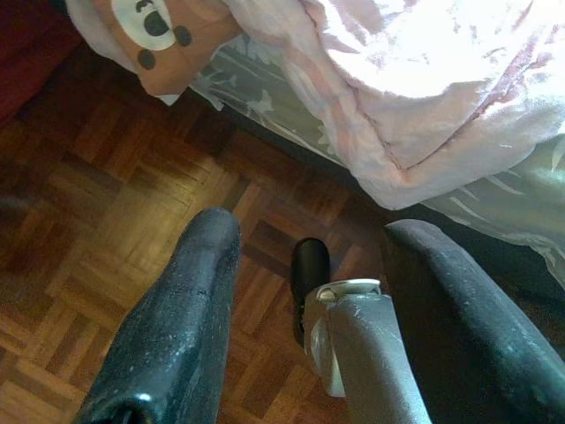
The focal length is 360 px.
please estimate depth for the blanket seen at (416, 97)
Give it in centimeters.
25.3 centimeters

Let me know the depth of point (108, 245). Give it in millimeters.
680 millimeters

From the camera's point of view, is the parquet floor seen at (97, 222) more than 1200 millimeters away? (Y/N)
N

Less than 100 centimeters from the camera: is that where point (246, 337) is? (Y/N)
Y

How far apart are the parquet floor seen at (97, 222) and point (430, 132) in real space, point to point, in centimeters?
63.1 centimeters

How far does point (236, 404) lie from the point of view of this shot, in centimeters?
68.2 centimeters

